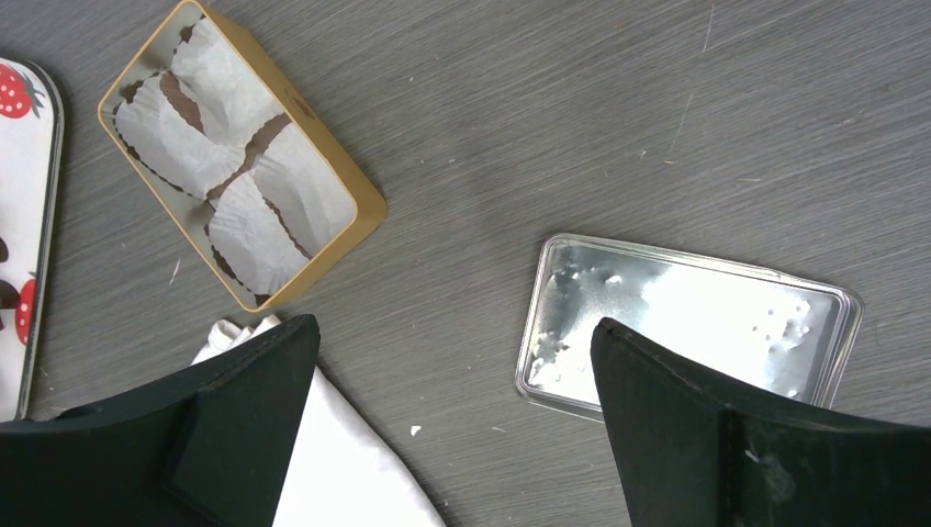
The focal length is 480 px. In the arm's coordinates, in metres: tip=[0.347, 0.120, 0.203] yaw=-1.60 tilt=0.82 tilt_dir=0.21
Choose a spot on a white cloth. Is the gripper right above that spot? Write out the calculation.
White cloth: pixel (350, 485)
Spot straight below the gripper: (521, 274)
Offset right in the image ≈ -0.127 m
Offset up in the image ≈ -0.164 m
Image right, in the arm's axes = (cos(yaw), sin(yaw)) = (cos(-1.60), sin(-1.60)) = (-0.029, -1.000)
Image up, in the arm's axes = (-sin(yaw), cos(yaw)) = (1.000, -0.029)
Move = offset right × image right + offset up × image up = -0.127 × (-0.029, -1.000) + (-0.164) × (1.000, -0.029) = (-0.160, 0.132) m
New position = tip + move = (0.347, 0.120) + (-0.160, 0.132) = (0.187, 0.252) m
Length of the move = √((-0.160)² + 0.132²) = 0.207 m
Lined up (within 0.02 m)? 0.207 ≥ 0.02, so no
